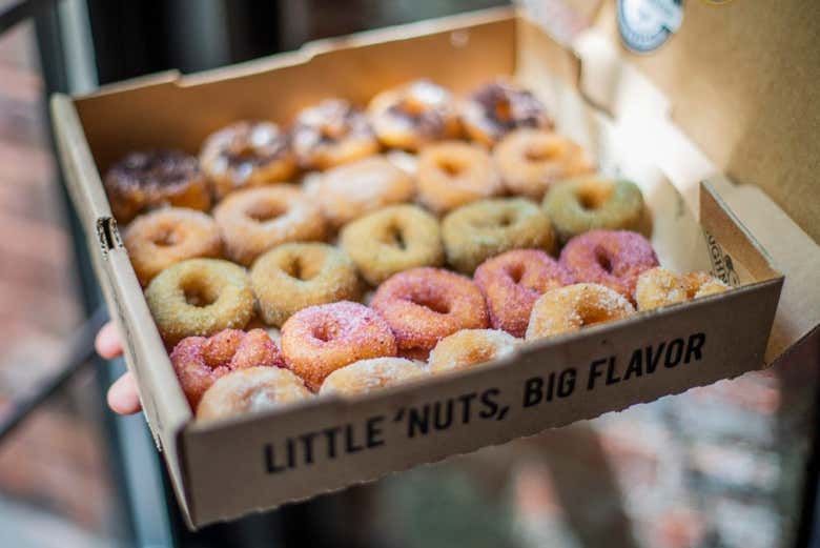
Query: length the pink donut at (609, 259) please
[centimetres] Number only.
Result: 4.9
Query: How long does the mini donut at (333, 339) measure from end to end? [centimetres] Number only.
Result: 5.2
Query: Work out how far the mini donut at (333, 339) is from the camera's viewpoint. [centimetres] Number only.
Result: 67.9
